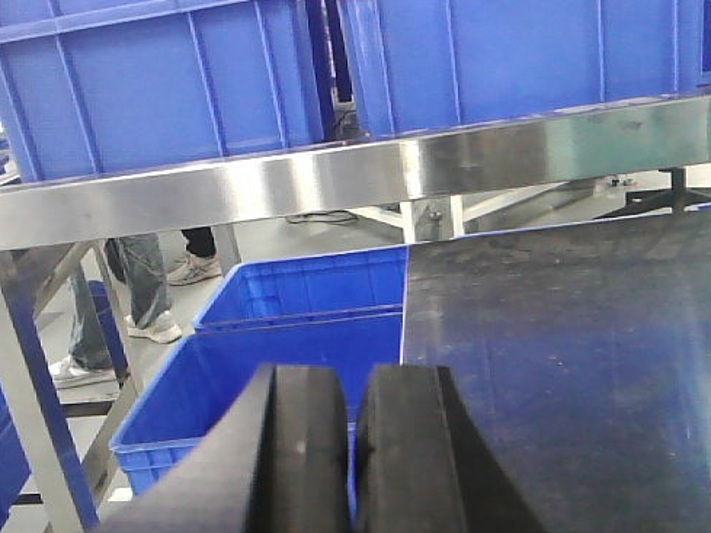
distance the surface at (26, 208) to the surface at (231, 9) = 10.9 inches
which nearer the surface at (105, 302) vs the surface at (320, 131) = the surface at (320, 131)
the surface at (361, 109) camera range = 28.5 inches
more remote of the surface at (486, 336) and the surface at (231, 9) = the surface at (231, 9)
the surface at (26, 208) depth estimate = 27.2 inches
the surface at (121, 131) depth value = 28.1 inches
